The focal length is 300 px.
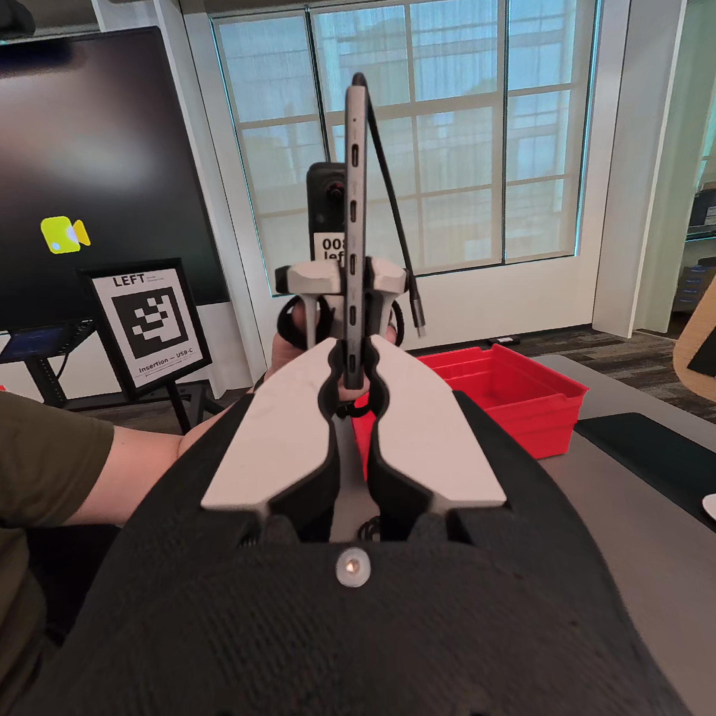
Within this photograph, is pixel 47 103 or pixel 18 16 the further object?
pixel 47 103

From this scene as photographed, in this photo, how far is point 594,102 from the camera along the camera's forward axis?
2507 mm

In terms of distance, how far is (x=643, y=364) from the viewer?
2214 mm

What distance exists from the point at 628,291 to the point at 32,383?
516.9 cm

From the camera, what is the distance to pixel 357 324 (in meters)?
0.129

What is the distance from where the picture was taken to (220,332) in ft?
8.550

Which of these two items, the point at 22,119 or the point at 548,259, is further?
the point at 548,259

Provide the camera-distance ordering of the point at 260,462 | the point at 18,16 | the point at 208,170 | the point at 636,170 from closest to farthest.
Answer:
the point at 260,462 → the point at 18,16 → the point at 208,170 → the point at 636,170

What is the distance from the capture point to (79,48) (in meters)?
1.043

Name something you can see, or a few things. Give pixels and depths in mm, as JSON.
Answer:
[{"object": "red divided bin", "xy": [523, 407], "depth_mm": 366}, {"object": "grey USB-C hub", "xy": [355, 217], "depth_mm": 121}, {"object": "black mat", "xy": [639, 445], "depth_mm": 413}]

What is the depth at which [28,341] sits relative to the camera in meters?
1.307

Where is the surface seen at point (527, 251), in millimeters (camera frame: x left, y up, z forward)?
(-1651, 1031, 2919)

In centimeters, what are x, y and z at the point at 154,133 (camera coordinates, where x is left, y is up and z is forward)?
(76.9, 85.1, 113.7)

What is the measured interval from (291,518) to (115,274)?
2.757 ft

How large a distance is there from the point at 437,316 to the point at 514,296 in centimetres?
78.3

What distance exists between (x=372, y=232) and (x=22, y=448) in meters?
2.819

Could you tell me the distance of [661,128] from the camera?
7.310ft

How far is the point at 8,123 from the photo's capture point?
110.0 centimetres
